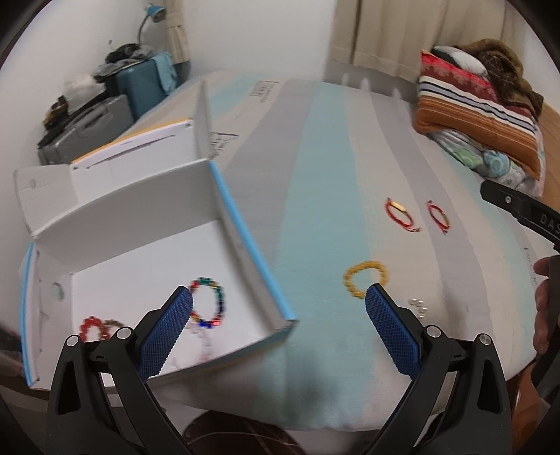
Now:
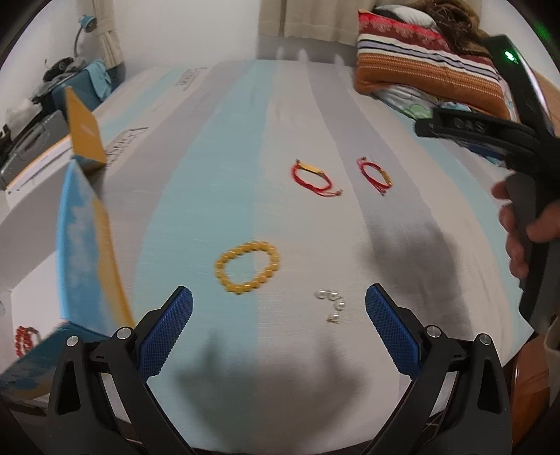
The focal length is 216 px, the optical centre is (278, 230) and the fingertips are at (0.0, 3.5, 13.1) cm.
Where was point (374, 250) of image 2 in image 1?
[441, 275]
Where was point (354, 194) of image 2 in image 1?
[427, 231]
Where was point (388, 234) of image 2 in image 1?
[449, 264]
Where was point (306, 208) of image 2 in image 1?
[400, 239]
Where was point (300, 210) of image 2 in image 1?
[396, 240]
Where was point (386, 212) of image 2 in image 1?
[447, 248]
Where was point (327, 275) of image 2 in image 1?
[415, 289]
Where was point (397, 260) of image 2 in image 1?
[454, 283]
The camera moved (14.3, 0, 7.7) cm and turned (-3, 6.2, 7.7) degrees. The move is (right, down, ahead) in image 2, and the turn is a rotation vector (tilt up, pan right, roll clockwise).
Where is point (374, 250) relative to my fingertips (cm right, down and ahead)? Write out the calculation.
In image 1: (441, 275)
Lens distortion: too large to triangulate
Estimated depth ~ 25.9 cm
Right of the camera ~ 12.4 cm
Down from the camera ~ 2.6 cm
From the fingertips = (right, down, depth) - fingertips = (12.4, 2.6, 25.9) - (0.0, 3.5, 13.1) = (12.4, -0.9, 12.8) cm
If I closed now, would that point be between the fingertips? no
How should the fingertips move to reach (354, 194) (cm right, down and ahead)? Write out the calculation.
In image 1: (427, 231)
Lens distortion: too large to triangulate
Estimated depth ~ 31.8 cm
Right of the camera ~ 11.9 cm
Down from the camera ~ -5.6 cm
From the fingertips = (right, down, depth) - fingertips = (11.9, -5.6, 31.8) - (0.0, 3.5, 13.1) = (11.9, -9.1, 18.7) cm
If I closed now, would that point be between the fingertips? no
